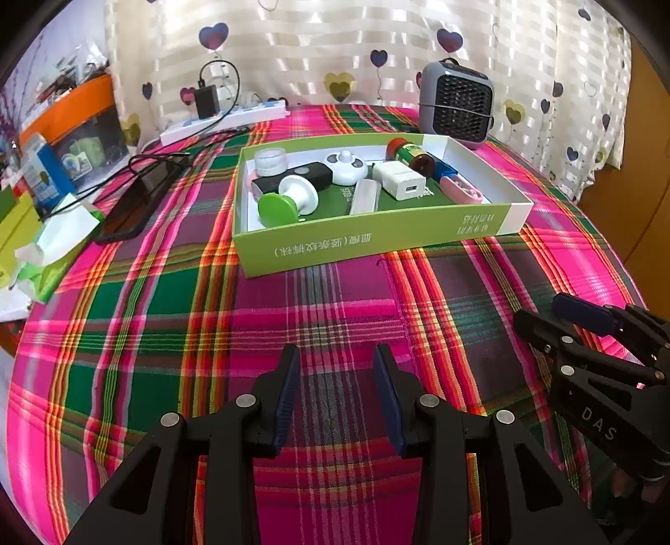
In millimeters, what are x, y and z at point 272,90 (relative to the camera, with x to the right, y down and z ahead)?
(-132, -414, 426)

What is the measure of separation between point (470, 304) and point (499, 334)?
0.090 feet

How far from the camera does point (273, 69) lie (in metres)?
0.385

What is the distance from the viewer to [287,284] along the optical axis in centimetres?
15.6

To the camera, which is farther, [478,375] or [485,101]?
[485,101]

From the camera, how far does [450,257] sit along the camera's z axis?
17.2 centimetres

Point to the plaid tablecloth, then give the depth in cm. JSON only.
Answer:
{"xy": [318, 326], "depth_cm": 13.8}

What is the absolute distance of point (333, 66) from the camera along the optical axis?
15.67 inches

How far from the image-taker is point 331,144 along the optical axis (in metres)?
0.235

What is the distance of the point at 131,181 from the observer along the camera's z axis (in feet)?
0.855

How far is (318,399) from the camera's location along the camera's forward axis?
0.114m

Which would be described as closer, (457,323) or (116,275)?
(457,323)

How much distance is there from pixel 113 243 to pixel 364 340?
255 mm

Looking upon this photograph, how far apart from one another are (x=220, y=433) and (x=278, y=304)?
0.092 m

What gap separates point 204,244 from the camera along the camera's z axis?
0.179m

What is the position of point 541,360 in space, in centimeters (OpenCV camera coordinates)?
(13.1, 4.7, 11.9)

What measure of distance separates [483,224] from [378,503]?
0.194 metres

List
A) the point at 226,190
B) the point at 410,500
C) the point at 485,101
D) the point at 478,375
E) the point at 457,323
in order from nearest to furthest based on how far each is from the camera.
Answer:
1. the point at 410,500
2. the point at 478,375
3. the point at 457,323
4. the point at 226,190
5. the point at 485,101
